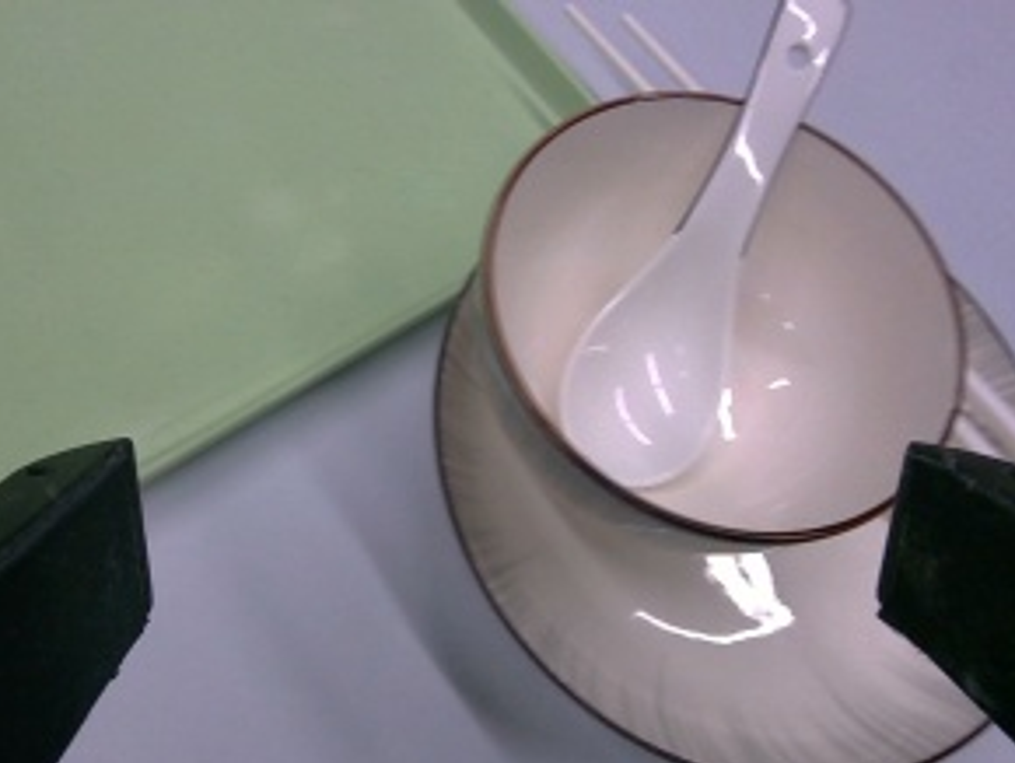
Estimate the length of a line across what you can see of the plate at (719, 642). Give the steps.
Physical size ≈ 15.2 cm
Edges: (437, 446), (961, 742)
Size in pixels = √((961 - 437)² + (742 - 446)²) = 602 px
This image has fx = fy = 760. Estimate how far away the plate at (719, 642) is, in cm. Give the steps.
Depth = focal length × physical size / size in pixels = 760 × 15.2 / 602 = 19.2 cm
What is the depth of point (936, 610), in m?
0.083
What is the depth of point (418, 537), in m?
0.214
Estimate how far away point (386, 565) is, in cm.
21.0
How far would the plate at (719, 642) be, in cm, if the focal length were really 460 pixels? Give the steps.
Depth = focal length × physical size / size in pixels = 460 × 15.2 / 602 = 11.6 cm
